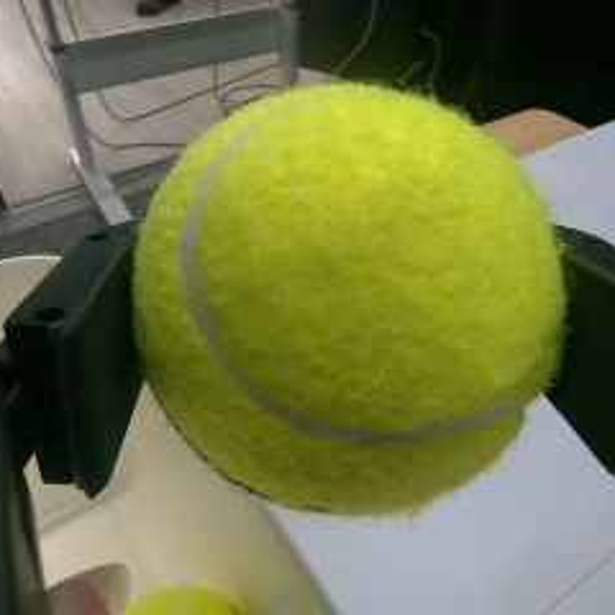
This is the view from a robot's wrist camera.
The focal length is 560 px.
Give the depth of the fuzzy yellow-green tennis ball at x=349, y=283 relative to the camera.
The depth is 3.0 inches.
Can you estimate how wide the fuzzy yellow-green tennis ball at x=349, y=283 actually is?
I'd estimate 2.7 inches.
